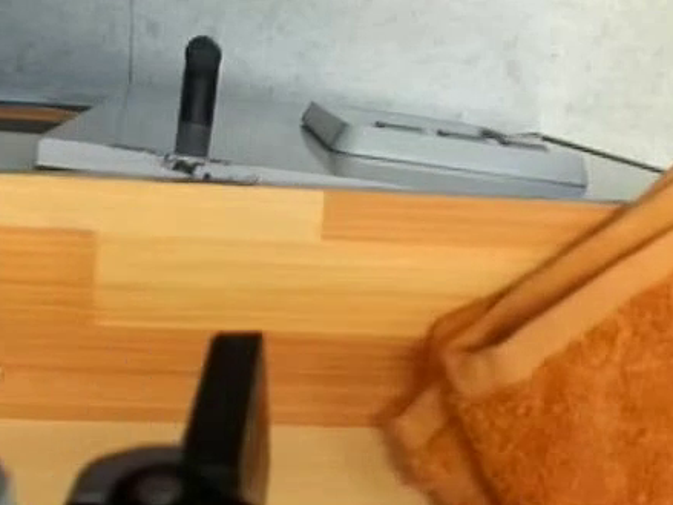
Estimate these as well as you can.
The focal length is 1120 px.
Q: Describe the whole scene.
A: A light wooden surface made of joined strips fills much of the view, with folded orange cloth lying on it at the right and a blurry black object at the bottom left. Beyond the far edge of the wood there is a grey surface, a flat grey device with a cable, and a black upright rod.
Q: Pick the farther one: the surface at column 492, row 85 or the surface at column 509, row 303.
A: surface at column 492, row 85
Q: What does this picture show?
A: It shows a wooden surface with folded orange cloth on it, and a grey device and a black rod beyond its far edge.
Q: Tell me the distance from the viewpoint to the surface at column 43, row 286. Give it in cm. A rough figure will do. Leave out the unit.
A: 35
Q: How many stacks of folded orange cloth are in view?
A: There is one stack of folded orange cloth.
Q: depth of the surface at column 572, row 26
Give it in cm. A rough figure will do. Leave out the unit.
A: 96
Q: 60 cm — is the wooden counter @ column 152, row 281 closer than that to the camera? (Y/N)
A: Y
